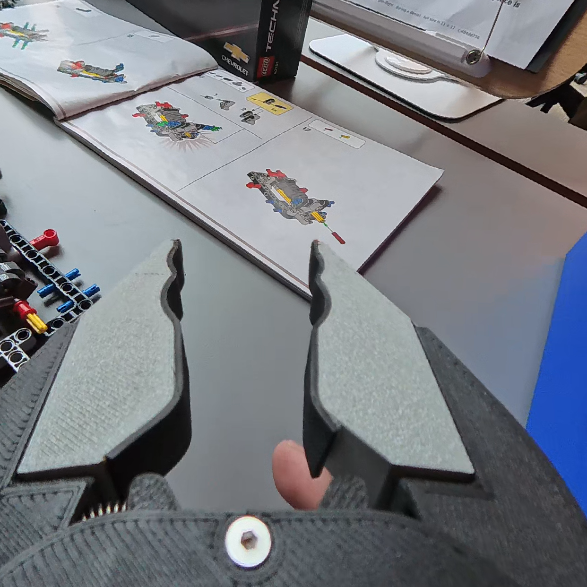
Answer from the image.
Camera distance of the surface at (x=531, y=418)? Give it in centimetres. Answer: around 21.3 centimetres
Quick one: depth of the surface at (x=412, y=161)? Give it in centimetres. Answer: around 35.1 centimetres
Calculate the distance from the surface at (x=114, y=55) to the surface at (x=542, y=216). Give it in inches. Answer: around 17.1 inches
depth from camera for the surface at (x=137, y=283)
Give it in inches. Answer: around 4.0 inches
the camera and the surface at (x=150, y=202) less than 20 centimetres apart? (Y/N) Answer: N
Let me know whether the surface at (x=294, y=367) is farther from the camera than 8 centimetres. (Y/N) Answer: Y
